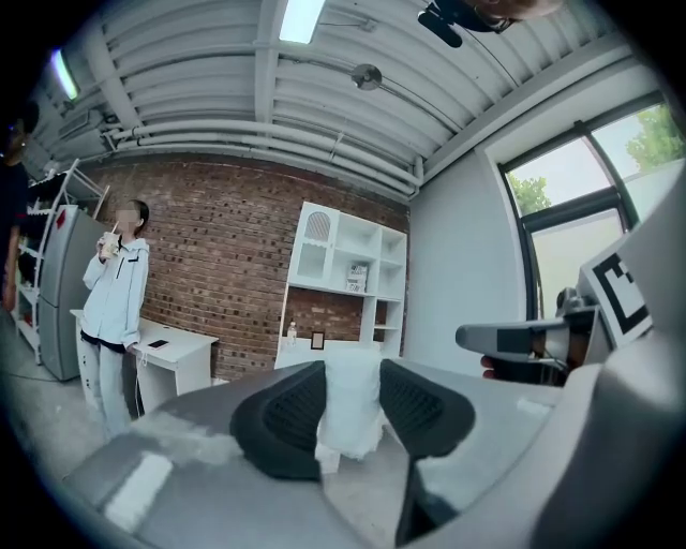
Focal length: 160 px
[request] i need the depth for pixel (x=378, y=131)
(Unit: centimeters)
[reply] 132.6
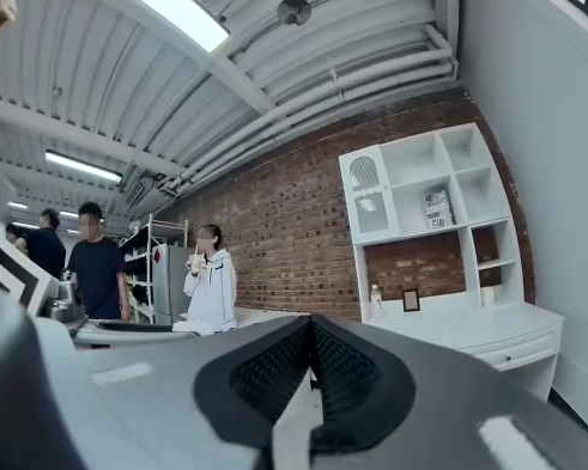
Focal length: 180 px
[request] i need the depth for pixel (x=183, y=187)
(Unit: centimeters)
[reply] 264.9
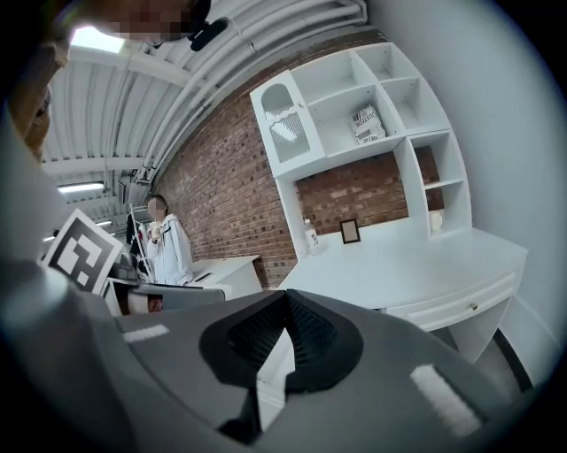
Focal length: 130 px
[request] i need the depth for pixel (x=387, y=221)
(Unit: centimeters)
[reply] 76.7
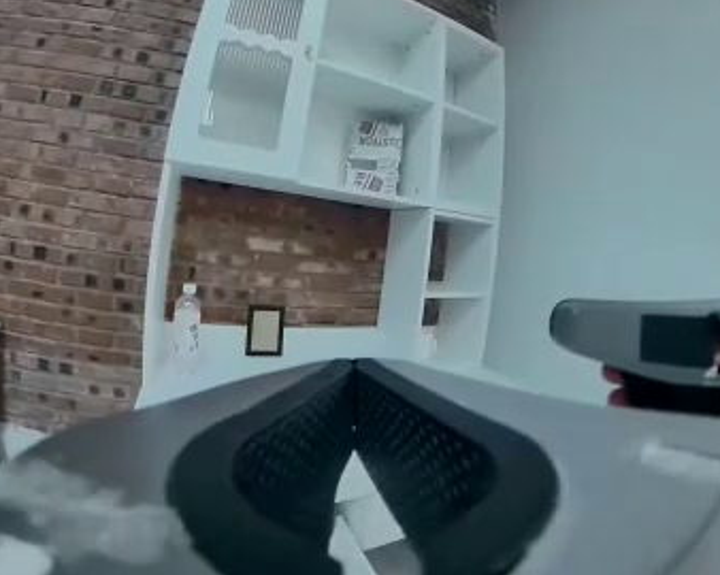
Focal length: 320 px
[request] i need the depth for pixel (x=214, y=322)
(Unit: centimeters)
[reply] 98.5
